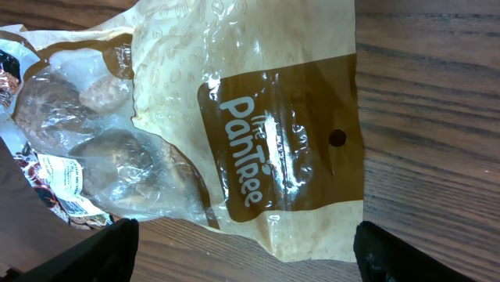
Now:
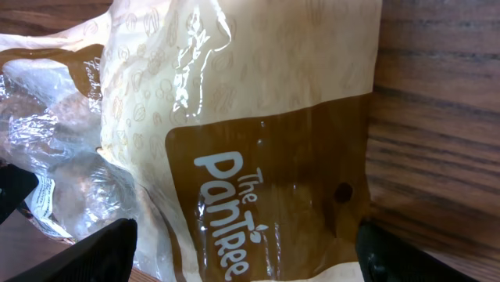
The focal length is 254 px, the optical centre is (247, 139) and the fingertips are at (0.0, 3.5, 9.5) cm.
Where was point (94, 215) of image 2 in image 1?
[126, 182]
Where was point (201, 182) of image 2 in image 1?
[226, 121]
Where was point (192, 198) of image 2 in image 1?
[219, 135]
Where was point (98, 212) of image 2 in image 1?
[130, 178]
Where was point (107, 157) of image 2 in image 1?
[142, 122]
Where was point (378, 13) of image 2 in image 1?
out of view
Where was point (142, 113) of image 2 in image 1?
[178, 76]
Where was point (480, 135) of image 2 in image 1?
[445, 82]
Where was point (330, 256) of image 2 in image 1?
[328, 192]
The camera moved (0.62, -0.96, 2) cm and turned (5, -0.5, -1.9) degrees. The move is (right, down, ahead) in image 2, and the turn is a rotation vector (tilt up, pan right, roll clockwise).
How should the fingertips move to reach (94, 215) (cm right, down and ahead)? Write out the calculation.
Same point in image 1: (126, 182)
Lens distortion: small
With the camera's turn undone = (126, 182) rotated by (-5, 0.5, 1.9) degrees = (125, 201)
Parallax in x = 125 − 94 = 31 px
Pixels from centre = 125 − 247 = -122 px
Depth = (focal length × move right − pixels from centre × move ahead) ÷ parallax = (254 × 0.62 − (-122) × 2) ÷ 31 = (157.48 − (-244)) ÷ 31 = 401.48 ÷ 31 = 13.0 cm
Right of the camera = (x − centre x) × depth ÷ focal length = (94 − 247) × 13.0 ÷ 254 = -7.8 cm
Down from the camera = (y − centre y) × depth ÷ focal length = (215 − 139) × 13.0 ÷ 254 = 3.9 cm
Offset = (right, down, depth) − fingertips = (-7.8, 3.9, 13.0) − (0.0, 3.5, 9.5) = (-7.8, 0.4, 3.5) cm
Between the fingers? no
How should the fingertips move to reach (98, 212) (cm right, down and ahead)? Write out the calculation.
Same point in image 1: (130, 178)
Lens distortion: small
With the camera's turn undone = (130, 178) rotated by (-5, 0.5, 1.9) degrees = (129, 197)
Parallax in x = 129 − 98 = 31 px
Pixels from centre = 129 − 247 = -118 px
Depth = (focal length × move right − pixels from centre × move ahead) ÷ parallax = (254 × 0.62 − (-118) × 2) ÷ 31 = (157.48 − (-236)) ÷ 31 = 393.48 ÷ 31 = 12.7 cm
Right of the camera = (x − centre x) × depth ÷ focal length = (98 − 247) × 12.7 ÷ 254 = -7.5 cm
Down from the camera = (y − centre y) × depth ÷ focal length = (212 − 139) × 12.7 ÷ 254 = 3.6 cm
Offset = (right, down, depth) − fingertips = (-7.5, 3.6, 12.7) − (0.0, 3.5, 9.5) = (-7.5, 0.1, 3.2) cm
Between the fingers? no
